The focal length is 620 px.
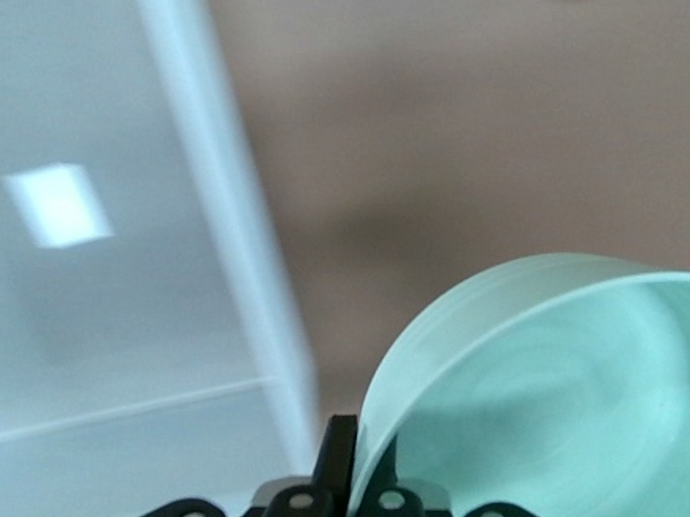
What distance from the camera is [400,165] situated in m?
0.35

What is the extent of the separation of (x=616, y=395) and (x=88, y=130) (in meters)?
0.30

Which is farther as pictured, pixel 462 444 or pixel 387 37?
pixel 387 37

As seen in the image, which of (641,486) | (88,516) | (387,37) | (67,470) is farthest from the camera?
(67,470)

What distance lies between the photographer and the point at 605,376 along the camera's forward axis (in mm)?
185

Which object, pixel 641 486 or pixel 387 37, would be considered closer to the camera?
pixel 641 486

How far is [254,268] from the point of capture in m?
0.30

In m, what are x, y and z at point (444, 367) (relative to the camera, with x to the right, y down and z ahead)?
(0.021, 0.022, 0.127)

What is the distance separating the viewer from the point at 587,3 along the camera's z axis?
31.2cm

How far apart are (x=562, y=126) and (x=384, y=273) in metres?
0.14

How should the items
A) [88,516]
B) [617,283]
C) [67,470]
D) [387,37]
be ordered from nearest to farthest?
[617,283]
[387,37]
[88,516]
[67,470]

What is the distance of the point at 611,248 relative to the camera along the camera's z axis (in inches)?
14.85

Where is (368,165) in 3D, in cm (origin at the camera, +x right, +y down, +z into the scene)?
(1.4, -5.4, 35.3)

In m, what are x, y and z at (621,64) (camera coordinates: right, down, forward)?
(0.155, -0.109, 0.326)

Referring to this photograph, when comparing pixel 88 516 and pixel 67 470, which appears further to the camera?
pixel 67 470

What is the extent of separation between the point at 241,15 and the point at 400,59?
0.281 feet

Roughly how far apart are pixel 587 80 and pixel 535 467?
0.23 metres

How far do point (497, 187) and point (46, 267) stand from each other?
272mm

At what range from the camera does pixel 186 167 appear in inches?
14.07

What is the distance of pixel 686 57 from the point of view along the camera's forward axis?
1.065ft

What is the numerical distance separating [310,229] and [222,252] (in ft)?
0.18

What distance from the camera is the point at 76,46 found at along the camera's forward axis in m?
0.33

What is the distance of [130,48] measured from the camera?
0.33 m
